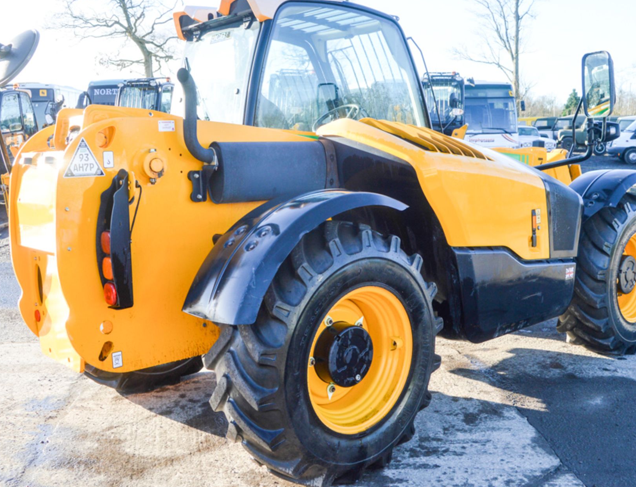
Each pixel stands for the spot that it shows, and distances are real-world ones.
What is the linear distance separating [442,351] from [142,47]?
26.9 m

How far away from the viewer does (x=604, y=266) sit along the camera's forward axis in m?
4.21

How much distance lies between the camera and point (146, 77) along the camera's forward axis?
20.9m

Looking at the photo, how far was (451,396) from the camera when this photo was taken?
379 centimetres

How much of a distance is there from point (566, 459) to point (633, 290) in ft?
7.27

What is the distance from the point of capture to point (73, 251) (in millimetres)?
2549

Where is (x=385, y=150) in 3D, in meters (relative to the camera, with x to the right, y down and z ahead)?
(0.34, -0.46, 3.10)

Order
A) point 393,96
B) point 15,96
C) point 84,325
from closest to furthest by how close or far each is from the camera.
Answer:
point 84,325
point 393,96
point 15,96

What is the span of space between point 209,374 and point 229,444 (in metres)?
1.06

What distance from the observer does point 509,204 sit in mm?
3466

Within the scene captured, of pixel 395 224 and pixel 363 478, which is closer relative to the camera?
pixel 363 478

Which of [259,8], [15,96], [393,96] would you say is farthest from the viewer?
[15,96]

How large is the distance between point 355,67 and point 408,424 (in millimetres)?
2064

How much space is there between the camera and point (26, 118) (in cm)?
1583

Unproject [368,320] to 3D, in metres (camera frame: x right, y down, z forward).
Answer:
(0.25, 0.37, 3.04)

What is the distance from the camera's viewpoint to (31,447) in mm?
3224

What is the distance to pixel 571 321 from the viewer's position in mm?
4433

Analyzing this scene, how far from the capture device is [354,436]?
276 cm

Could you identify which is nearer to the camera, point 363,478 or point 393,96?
point 363,478

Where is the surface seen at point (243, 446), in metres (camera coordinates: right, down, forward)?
(-0.31, 0.83, 2.59)

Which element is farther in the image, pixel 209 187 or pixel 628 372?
pixel 628 372

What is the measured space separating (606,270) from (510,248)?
1148mm

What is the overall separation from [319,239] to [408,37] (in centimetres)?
190
